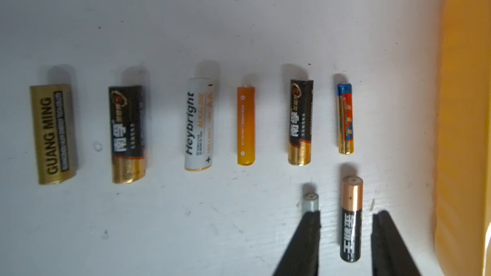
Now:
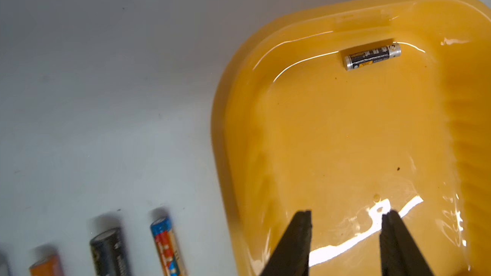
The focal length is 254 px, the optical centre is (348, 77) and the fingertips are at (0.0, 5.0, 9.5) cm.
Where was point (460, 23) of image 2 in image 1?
out of view
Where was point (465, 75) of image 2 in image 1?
out of view
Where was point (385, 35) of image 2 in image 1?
out of view
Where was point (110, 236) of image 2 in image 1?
[309, 81]
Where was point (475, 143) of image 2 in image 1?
out of view
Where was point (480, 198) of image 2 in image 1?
out of view
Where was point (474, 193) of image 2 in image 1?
out of view
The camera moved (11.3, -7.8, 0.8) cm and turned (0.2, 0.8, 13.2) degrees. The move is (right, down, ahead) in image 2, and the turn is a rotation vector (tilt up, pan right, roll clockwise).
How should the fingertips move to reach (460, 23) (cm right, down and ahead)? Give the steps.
Same point in image 1: out of view, so can't triangulate
Depth: about 15.4 cm
Right of the camera: about 6.8 cm
Down from the camera: about -3.1 cm
Offset = (right, down, depth) - fingertips = (6.8, -3.1, 15.4) - (0.0, 5.0, 9.5) = (6.8, -8.1, 5.9) cm
Between the fingers? no
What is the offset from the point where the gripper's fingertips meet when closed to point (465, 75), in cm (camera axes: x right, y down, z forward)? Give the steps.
Same point in image 1: out of view, so can't triangulate
Depth: about 18.0 cm
Right of the camera = (x - centre x) * depth / focal length = (465 - 348) * 18.0 / 254 = 8.3 cm
Down from the camera = (y - centre y) * depth / focal length = (75 - 77) * 18.0 / 254 = -0.1 cm
Offset = (right, down, depth) - fingertips = (8.3, -0.1, 18.0) - (0.0, 5.0, 9.5) = (8.3, -5.1, 8.5) cm
Between the fingers? no
